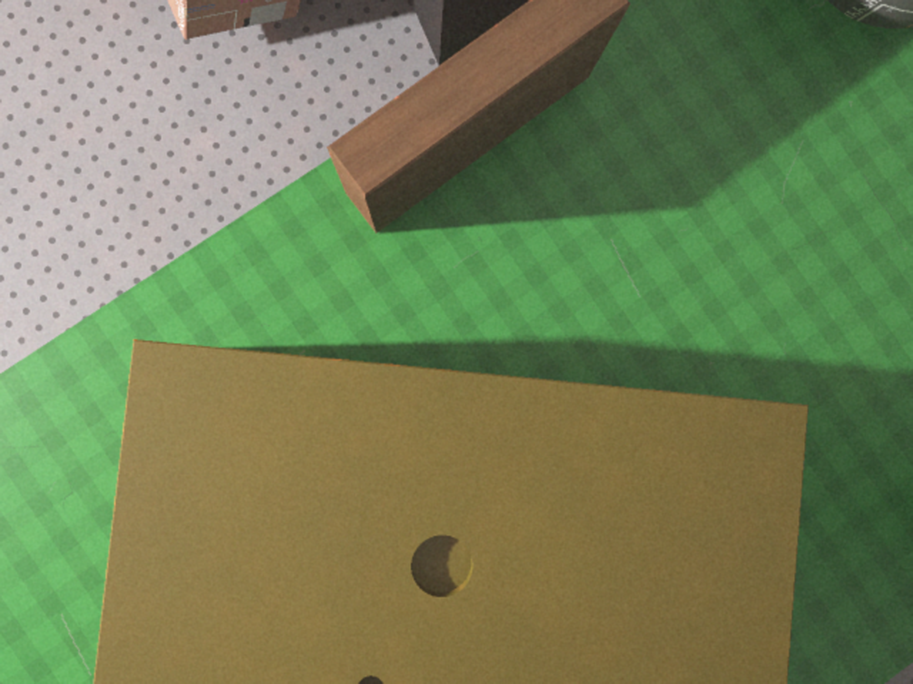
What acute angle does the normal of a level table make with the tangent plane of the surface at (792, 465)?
90°
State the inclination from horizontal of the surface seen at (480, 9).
90°
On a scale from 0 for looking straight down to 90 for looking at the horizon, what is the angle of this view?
4°
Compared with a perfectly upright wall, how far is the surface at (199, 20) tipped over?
0°
